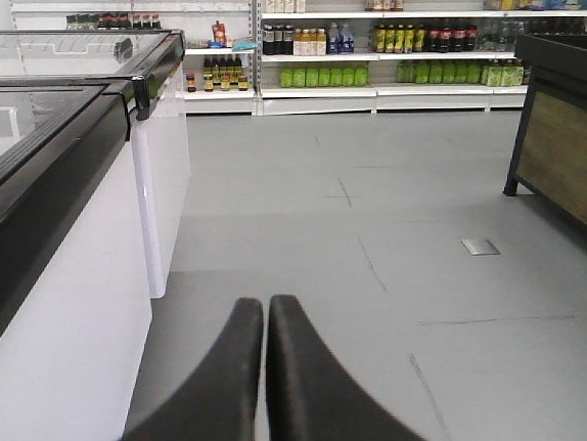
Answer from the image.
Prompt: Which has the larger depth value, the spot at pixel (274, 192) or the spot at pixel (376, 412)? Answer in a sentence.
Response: Measured from the camera, the farther of the spot at pixel (274, 192) and the spot at pixel (376, 412) is the spot at pixel (274, 192).

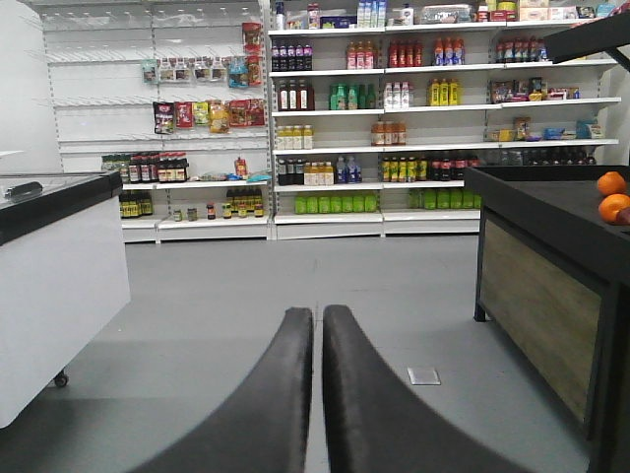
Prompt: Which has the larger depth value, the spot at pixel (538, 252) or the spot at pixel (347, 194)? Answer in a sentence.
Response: Measured from the camera, the farther of the spot at pixel (538, 252) and the spot at pixel (347, 194) is the spot at pixel (347, 194).

